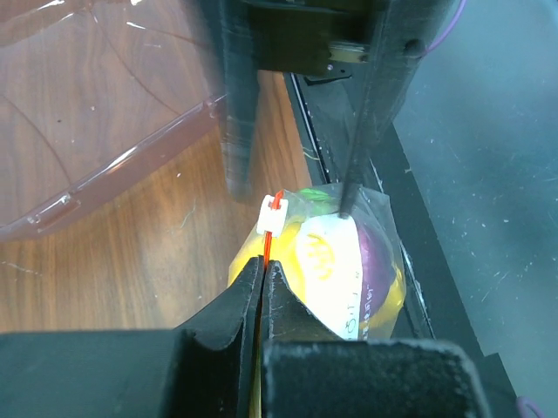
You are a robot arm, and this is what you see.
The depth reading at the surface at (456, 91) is 49.9 cm.
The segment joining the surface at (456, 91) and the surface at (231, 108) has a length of 46.7 cm.
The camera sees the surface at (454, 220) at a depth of 42.5 cm.
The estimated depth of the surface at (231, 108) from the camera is 14.7 cm.
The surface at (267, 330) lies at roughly 7.7 cm from the camera.
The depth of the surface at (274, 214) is 14.2 cm.
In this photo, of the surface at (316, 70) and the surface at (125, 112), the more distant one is the surface at (125, 112).
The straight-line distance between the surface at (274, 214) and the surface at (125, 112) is 38.2 cm.
